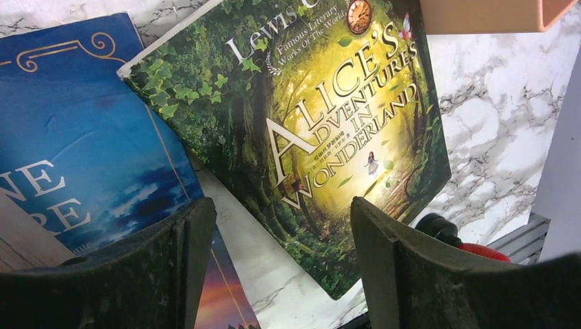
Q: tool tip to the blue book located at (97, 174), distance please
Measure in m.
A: 0.082
